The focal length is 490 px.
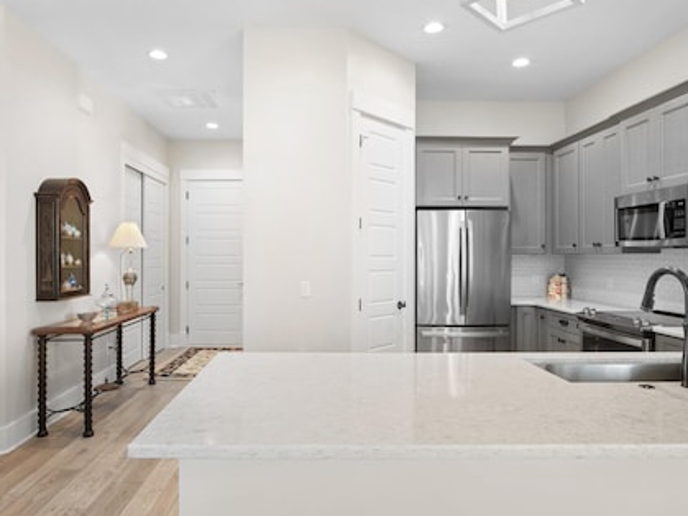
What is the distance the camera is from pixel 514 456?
111 cm

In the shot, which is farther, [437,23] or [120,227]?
[120,227]

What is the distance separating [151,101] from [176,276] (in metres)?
2.58

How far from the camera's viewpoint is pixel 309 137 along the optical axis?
3.41 metres

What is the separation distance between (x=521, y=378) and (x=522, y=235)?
139 inches

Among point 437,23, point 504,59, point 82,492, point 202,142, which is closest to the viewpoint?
point 82,492

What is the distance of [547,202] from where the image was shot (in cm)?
499

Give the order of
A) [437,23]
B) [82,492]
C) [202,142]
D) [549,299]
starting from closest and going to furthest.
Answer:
1. [82,492]
2. [437,23]
3. [549,299]
4. [202,142]

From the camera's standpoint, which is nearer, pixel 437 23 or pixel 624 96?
pixel 437 23

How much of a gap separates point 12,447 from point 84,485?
84cm

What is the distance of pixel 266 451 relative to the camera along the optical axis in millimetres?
1096

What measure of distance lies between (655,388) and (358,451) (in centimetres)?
104

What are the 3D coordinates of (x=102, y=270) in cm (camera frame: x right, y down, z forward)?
(-232, 12, 460)

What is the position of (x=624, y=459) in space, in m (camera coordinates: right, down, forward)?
(0.72, 0.51, 1.32)

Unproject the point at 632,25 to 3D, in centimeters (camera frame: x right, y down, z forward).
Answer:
(202, -164, 358)

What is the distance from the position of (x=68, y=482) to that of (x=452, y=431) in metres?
2.59

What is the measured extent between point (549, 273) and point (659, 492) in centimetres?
420

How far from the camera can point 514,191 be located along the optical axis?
196 inches

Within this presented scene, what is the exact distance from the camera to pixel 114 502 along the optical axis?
258 cm

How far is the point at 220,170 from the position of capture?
678 cm

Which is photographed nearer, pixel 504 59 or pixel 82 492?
pixel 82 492

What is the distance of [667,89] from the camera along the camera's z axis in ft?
12.1

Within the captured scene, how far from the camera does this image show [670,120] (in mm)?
3475
